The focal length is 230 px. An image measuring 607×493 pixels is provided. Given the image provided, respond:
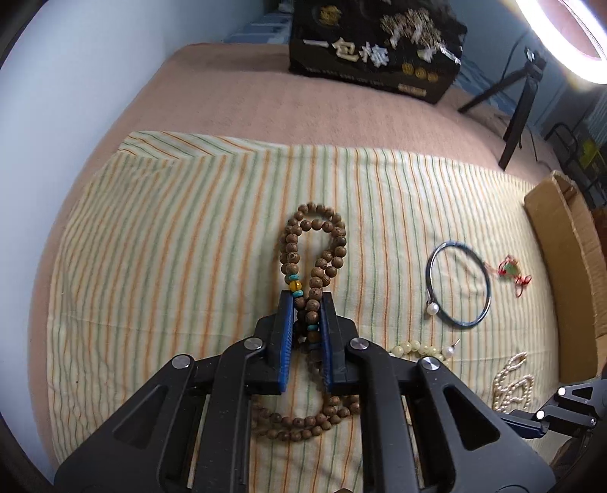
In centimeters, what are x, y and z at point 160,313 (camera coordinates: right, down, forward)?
(-8.8, 4.5, 11.9)

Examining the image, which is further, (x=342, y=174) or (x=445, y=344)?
(x=342, y=174)

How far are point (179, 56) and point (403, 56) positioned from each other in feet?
1.156

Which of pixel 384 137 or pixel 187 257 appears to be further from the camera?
pixel 384 137

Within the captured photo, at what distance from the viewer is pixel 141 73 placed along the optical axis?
0.703 ft

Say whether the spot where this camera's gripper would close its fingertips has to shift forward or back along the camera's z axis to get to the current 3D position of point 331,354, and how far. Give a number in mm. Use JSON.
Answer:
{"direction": "back", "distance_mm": 56}

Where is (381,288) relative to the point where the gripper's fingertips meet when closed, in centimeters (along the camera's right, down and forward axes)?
(4.9, -0.4, 1.1)

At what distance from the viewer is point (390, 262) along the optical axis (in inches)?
5.92

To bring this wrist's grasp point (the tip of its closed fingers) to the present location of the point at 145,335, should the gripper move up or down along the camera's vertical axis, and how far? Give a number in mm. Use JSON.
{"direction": "down", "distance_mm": 25}

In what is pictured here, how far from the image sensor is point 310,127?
0.671ft

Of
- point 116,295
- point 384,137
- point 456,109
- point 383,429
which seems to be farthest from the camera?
point 456,109

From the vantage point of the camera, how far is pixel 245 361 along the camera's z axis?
69 millimetres

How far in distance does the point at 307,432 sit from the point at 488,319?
0.517 feet

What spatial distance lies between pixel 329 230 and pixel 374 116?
0.542ft

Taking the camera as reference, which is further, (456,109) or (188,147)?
(456,109)

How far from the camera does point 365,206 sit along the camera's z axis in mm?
167

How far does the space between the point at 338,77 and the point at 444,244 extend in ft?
0.823

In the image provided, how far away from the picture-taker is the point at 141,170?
160mm

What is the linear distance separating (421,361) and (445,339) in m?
0.090

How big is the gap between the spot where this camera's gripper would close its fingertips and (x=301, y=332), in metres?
0.020

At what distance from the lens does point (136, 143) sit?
0.564 ft

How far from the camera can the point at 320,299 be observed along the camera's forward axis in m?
0.116

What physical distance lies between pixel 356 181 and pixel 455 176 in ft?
0.384

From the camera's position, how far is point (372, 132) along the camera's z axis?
0.213 m

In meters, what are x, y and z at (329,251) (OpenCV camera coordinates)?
(0.016, 0.007, 0.145)

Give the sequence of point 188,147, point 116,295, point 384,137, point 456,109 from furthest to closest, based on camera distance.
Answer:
point 456,109 > point 384,137 > point 188,147 > point 116,295

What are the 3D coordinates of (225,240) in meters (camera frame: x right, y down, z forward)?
(-0.050, 0.001, 0.143)
